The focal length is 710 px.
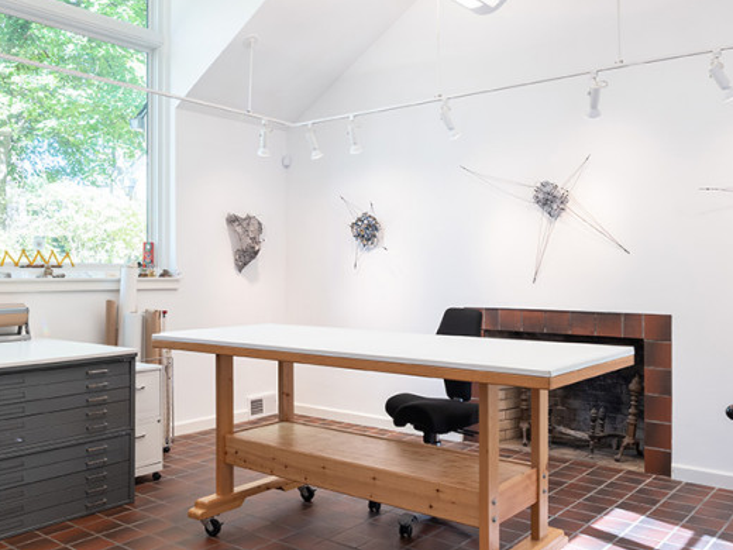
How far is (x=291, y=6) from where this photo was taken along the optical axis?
5006 millimetres

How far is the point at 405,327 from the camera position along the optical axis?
5685mm

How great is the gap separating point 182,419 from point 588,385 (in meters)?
3.03

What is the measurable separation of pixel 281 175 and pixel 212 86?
3.72ft

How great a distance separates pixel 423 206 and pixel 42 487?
339cm

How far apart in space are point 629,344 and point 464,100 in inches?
81.5

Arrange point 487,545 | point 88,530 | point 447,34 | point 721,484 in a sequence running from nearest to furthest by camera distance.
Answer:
point 487,545 < point 88,530 < point 721,484 < point 447,34

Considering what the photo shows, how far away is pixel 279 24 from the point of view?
16.8 ft

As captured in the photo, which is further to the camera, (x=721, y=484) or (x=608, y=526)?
(x=721, y=484)

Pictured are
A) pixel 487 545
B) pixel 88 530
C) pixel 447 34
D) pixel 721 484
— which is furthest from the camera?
pixel 447 34

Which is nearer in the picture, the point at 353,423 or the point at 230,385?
the point at 230,385

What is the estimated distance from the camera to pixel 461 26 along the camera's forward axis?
543 centimetres

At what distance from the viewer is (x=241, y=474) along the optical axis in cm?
445

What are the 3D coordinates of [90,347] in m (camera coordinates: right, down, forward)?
(-1.52, 0.40, 3.80)

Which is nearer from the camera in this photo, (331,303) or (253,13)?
(253,13)

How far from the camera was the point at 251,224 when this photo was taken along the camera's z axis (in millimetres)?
5894

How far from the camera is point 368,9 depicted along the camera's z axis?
548 cm

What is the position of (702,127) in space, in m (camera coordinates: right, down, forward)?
(1.99, -0.88, 4.48)

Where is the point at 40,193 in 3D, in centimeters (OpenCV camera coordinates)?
(-221, -55, 463)

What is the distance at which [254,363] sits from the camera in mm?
5890

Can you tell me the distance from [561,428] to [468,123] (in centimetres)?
234

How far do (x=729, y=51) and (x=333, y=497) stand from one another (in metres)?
3.53

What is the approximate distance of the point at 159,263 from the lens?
17.9 ft
